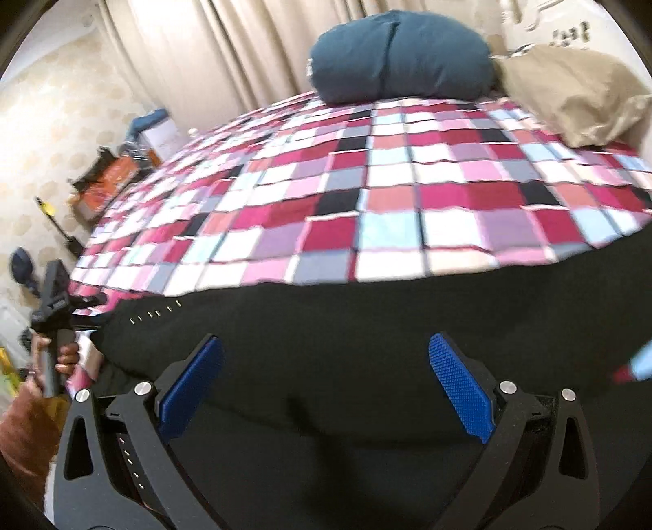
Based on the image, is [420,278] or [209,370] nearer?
[209,370]

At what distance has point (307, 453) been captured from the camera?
13.1 cm

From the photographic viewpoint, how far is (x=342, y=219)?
0.938 feet

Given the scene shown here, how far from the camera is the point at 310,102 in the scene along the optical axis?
29.56 inches

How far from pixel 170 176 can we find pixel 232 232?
2.145 feet

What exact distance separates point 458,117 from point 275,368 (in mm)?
528

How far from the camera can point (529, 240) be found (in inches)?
7.25

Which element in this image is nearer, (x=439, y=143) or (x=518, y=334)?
(x=518, y=334)

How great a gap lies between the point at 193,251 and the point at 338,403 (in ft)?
1.023

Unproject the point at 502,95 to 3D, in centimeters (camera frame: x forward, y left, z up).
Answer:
(41.7, -46.1, 44.0)

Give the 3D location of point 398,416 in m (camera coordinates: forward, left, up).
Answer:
(0.133, -0.046, -0.097)

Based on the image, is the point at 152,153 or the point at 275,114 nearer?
the point at 275,114

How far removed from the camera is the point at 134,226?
571 mm

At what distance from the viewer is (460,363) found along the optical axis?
81 millimetres

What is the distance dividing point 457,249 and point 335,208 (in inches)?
6.12

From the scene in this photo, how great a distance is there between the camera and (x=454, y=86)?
1.447 feet

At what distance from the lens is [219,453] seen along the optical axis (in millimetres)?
143

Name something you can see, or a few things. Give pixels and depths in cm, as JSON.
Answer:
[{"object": "pants", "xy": [367, 367], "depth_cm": 16.3}, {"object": "checked bed", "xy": [408, 204], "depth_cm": 26.9}]
